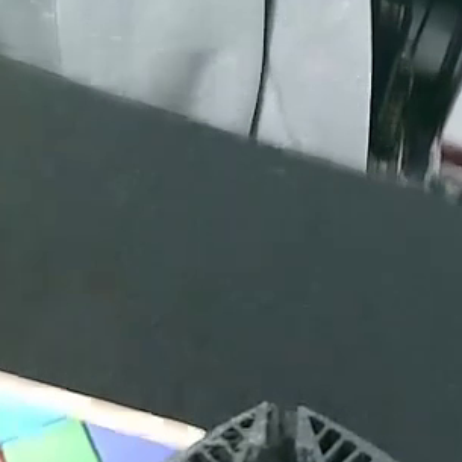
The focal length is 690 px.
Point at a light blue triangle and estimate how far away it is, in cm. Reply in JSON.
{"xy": [11, 417], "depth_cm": 31.4}
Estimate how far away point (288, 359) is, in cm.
36.8
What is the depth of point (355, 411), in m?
0.355
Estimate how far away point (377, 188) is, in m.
0.481
